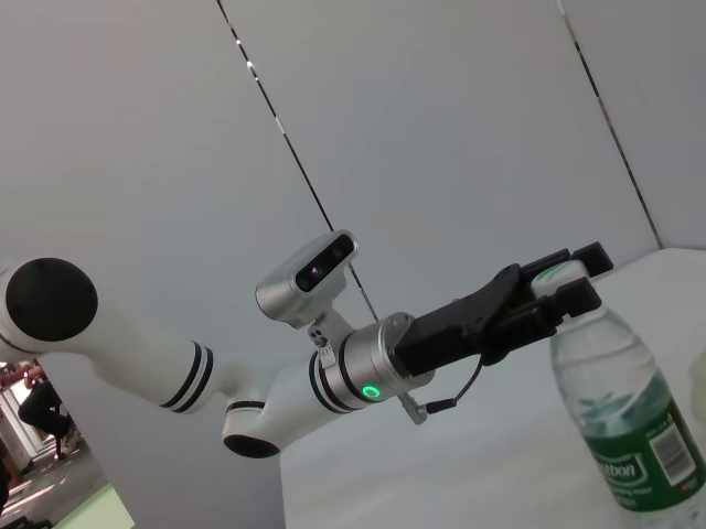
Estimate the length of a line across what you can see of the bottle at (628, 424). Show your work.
Real size ≈ 5.7 cm
Edge pixels: (588, 445), (675, 402)
Size in the image = √((675 − 588)² + (445 − 402)²) = 97 px
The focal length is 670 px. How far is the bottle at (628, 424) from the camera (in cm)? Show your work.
Distance from the camera = focal length × real size / size in the image = 670 × 5.7 / 97 = 39.4 cm
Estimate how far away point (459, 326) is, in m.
0.452
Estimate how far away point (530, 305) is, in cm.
42.3
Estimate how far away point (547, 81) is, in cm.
90.1
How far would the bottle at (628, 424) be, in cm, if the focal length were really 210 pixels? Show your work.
Distance from the camera = focal length × real size / size in the image = 210 × 5.7 / 97 = 12.3 cm
